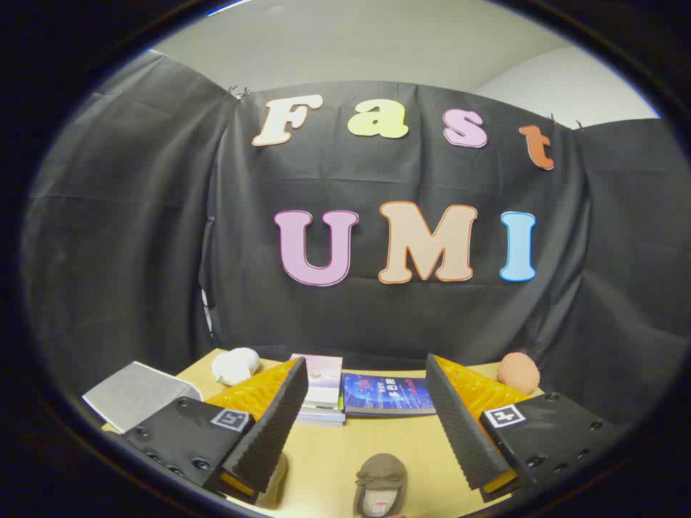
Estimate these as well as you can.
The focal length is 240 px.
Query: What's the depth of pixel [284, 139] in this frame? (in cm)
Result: approximately 83.9 centimeters
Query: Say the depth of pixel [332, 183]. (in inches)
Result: approximately 32.5 inches
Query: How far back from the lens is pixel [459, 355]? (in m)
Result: approximately 0.806 meters
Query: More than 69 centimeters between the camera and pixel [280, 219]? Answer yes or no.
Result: yes
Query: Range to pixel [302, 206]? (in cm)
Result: approximately 85.1 centimeters
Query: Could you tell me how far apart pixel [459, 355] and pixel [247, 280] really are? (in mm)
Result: approximately 931 millimeters
